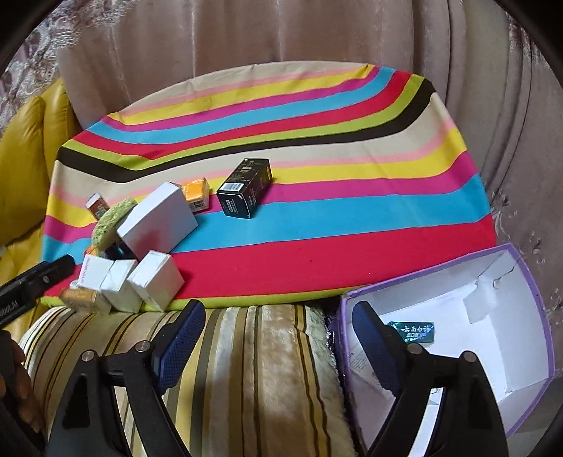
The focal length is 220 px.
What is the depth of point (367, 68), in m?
0.42
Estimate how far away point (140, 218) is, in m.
0.19
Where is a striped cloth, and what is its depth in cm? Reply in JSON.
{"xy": [317, 246], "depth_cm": 22.6}
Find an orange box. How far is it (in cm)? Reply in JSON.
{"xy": [197, 190], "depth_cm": 27.3}
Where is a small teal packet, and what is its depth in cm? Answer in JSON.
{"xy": [413, 332], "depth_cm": 22.0}
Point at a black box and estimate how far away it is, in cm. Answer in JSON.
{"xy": [245, 188], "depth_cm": 24.1}
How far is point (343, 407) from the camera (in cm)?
12.4
